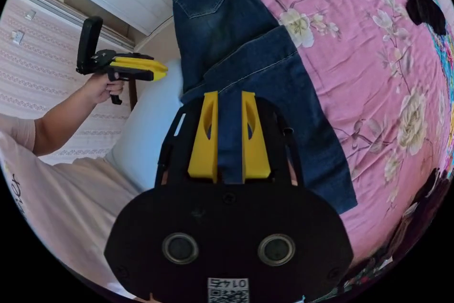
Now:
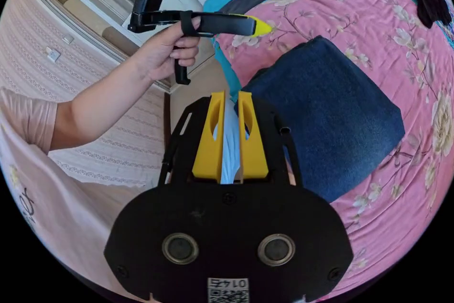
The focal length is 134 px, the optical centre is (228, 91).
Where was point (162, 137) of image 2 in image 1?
[128, 100]
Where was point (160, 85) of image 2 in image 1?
[124, 45]
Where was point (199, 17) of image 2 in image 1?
moved
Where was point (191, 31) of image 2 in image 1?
moved
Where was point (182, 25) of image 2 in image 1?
moved
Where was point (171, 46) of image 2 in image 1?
moved
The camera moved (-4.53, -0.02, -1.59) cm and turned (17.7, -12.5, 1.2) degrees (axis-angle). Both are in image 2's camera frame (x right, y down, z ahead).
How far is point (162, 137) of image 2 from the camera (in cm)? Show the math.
Match in image 1: (128, 100)
Lens distortion: too large to triangulate
Depth by eye ≈ 111.4 cm
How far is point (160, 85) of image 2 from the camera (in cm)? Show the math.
Match in image 1: (124, 45)
Lens distortion: too large to triangulate
Depth by eye ≈ 143.1 cm
